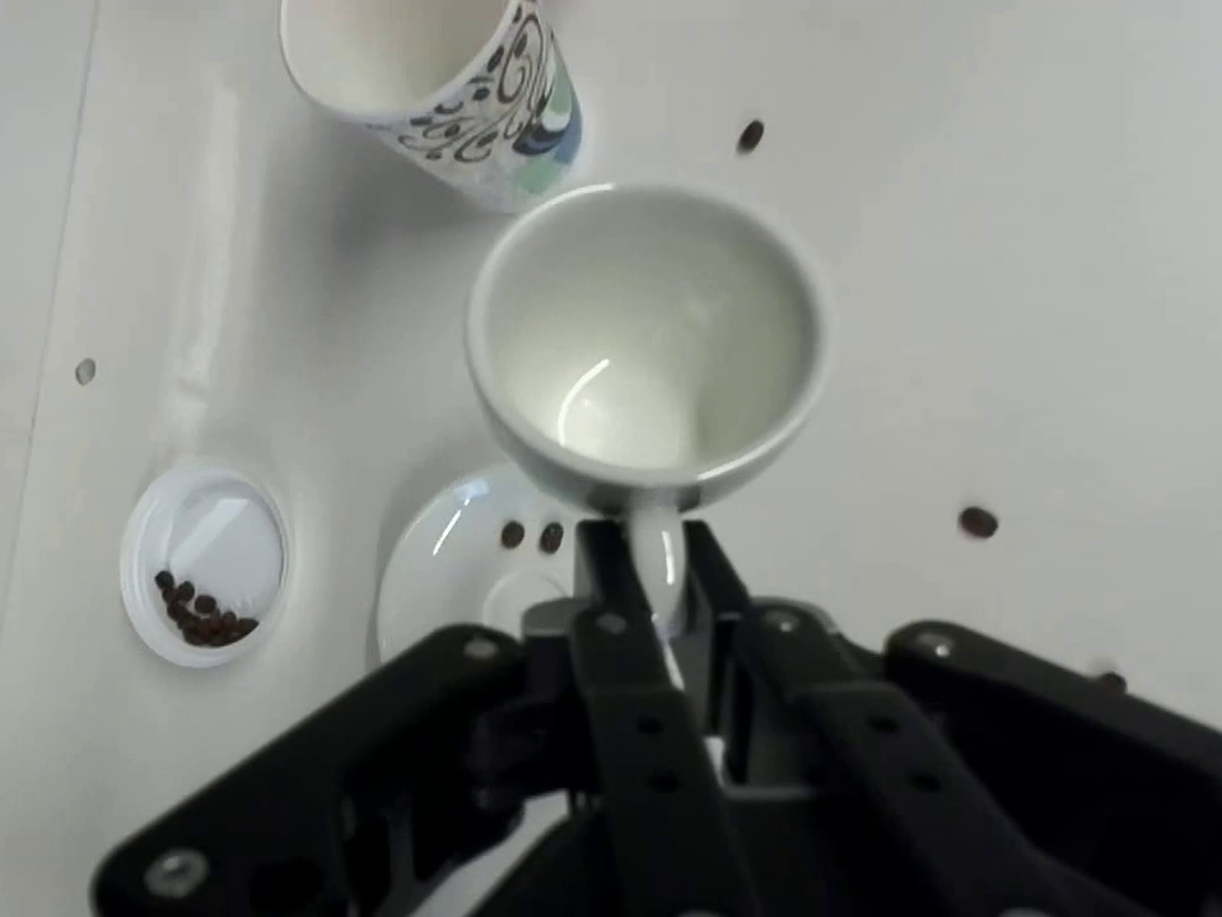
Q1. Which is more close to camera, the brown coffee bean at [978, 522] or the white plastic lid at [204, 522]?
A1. brown coffee bean

